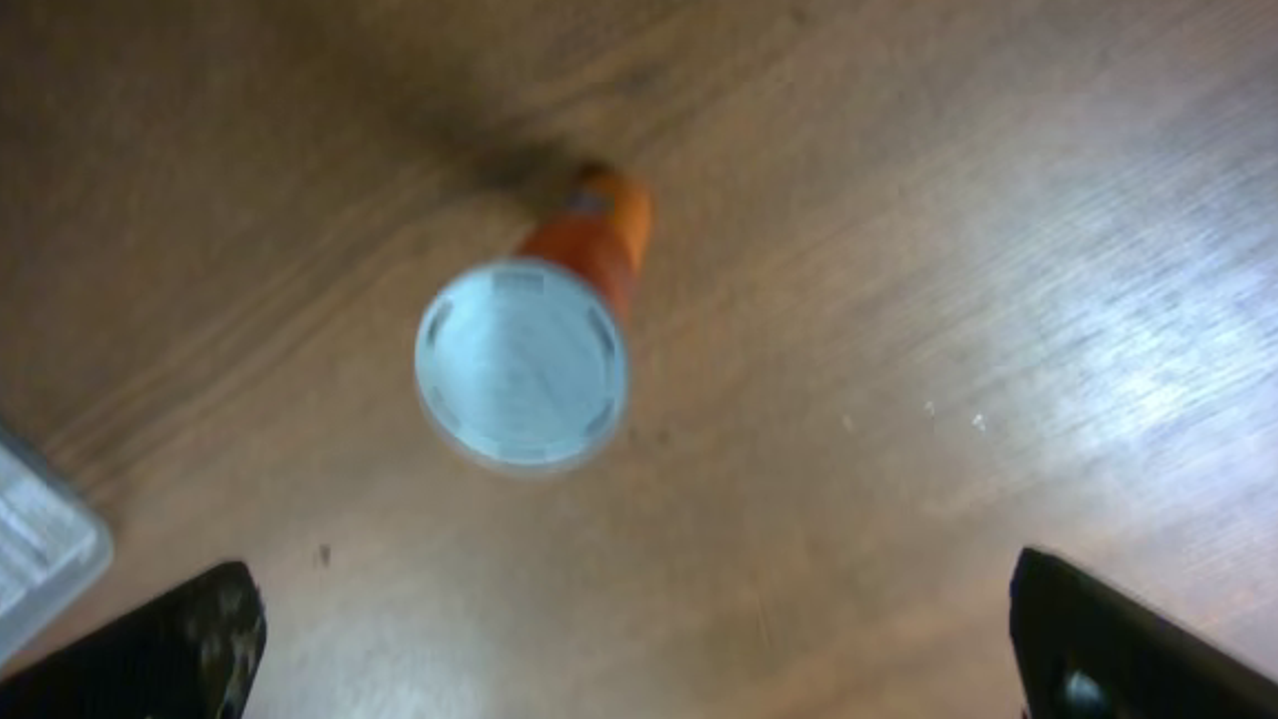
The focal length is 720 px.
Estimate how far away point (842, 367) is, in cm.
24.8
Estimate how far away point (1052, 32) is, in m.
0.20
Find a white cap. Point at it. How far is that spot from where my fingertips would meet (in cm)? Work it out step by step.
Where the fingertips would meet: pixel (606, 601), depth ≈ 9.5 cm
White cap: pixel (522, 360), depth ≈ 11.1 cm
Forward = object depth - fingertip depth = 11.1 - 9.5 = 1.6 cm
Right of the fingertips ≈ -1.3 cm
Down from the fingertips ≈ -3.1 cm
Straight-line distance = sqrt(forward^2 + right^2 + down^2) = sqrt(1.6^2 + (-1.3)^2 + (-3.1)^2) = 3.7 cm
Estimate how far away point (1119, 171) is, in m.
0.22
